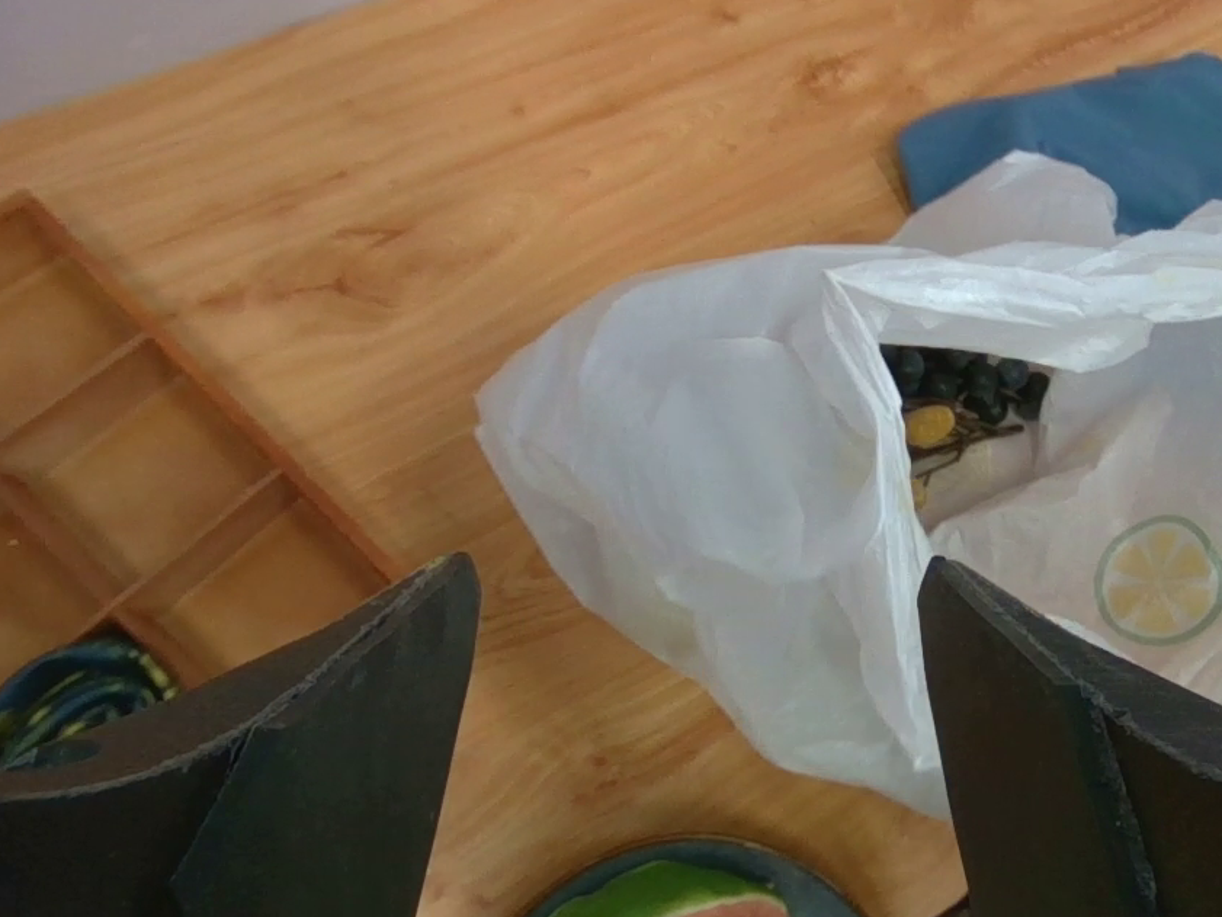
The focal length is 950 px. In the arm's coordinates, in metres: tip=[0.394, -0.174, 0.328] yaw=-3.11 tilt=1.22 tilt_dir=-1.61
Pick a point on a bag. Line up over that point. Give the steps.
Bag: at (743, 457)
Going straight down, the gripper lands at: (573, 722)
Error right in the picture ≈ 0.035 m
Error up in the picture ≈ 0.065 m
Picture right, in the arm's axes = (cos(yaw), sin(yaw)) = (cos(-3.11), sin(-3.11)) = (-1.000, -0.032)
Picture up, in the arm's axes = (-sin(yaw), cos(yaw)) = (0.032, -1.000)
Move = error right * picture right + error up * picture up = 0.035 * (-1.000, -0.032) + 0.065 * (0.032, -1.000) = (-0.033, -0.066) m
New position = tip + move = (0.394, -0.174) + (-0.033, -0.066) = (0.361, -0.240) m
Distance to move = sqrt((-0.033)^2 + (-0.066)^2) = 0.074 m
Lined up before moving (within 0.02 m)? 0.074 >= 0.02, so no
